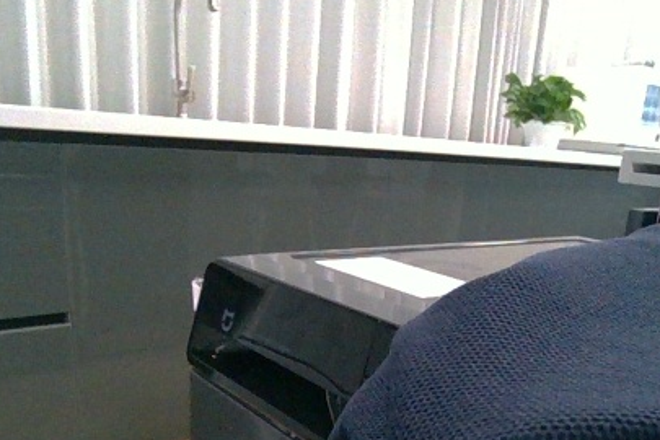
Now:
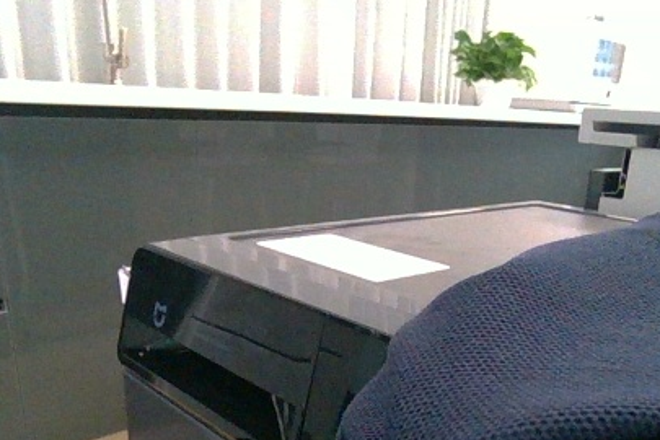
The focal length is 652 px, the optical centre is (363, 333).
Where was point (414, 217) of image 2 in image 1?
[459, 246]
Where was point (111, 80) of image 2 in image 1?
[178, 114]
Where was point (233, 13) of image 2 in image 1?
[294, 54]
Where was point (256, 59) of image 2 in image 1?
[313, 97]
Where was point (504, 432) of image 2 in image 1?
on the gripper
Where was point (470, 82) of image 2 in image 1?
[519, 123]
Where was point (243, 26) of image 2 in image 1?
[302, 66]
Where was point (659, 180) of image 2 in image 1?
out of view
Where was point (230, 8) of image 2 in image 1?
[291, 49]
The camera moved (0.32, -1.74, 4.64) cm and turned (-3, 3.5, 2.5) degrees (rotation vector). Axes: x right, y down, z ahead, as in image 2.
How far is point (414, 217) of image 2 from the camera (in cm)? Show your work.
Same point in image 1: (459, 246)
Lens distortion: small
With the camera's turn undone = (459, 246) rotated by (3, -3.5, -2.5) degrees = (415, 208)
Disparity in y = 208 - 217 = -9 px, too small to triangulate
Depth ≈ 64.3 cm
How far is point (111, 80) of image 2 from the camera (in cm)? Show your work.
Same point in image 1: (178, 114)
Lens distortion: small
With the camera's turn undone = (178, 114) rotated by (3, -3.5, -2.5) degrees = (120, 80)
Disparity in x = 120 - 111 = 9 px, too small to triangulate
Depth ≈ 172.6 cm
